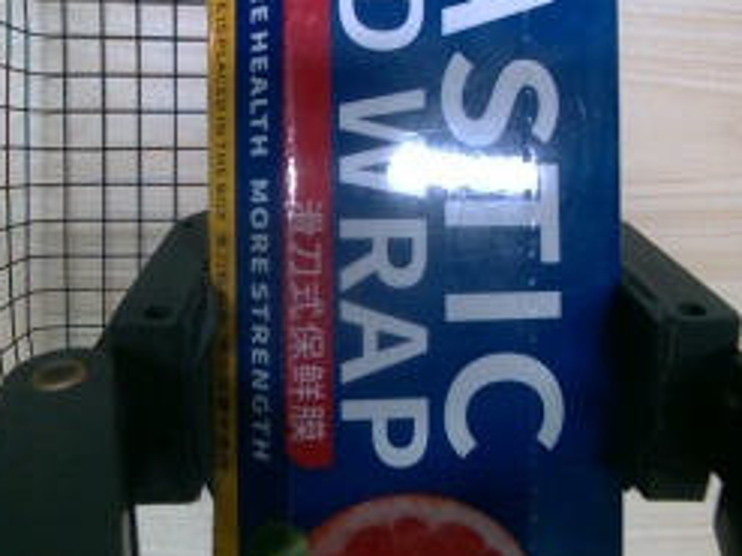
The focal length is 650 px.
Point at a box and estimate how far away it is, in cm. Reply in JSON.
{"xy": [416, 217], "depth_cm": 7.5}
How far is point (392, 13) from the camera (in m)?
0.075
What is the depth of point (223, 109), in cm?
7.7
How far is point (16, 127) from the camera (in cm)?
22.9
